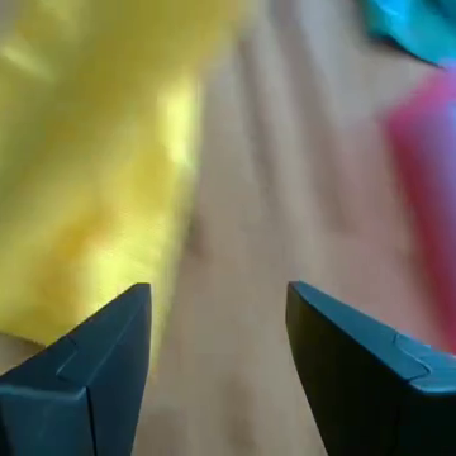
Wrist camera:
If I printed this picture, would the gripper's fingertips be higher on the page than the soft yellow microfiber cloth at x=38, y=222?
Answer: No.
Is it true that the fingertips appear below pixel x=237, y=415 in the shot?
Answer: No.
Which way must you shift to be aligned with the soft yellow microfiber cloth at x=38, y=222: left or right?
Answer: Should be left.
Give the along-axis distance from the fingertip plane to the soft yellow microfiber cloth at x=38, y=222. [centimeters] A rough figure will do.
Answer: The soft yellow microfiber cloth at x=38, y=222: 13cm.
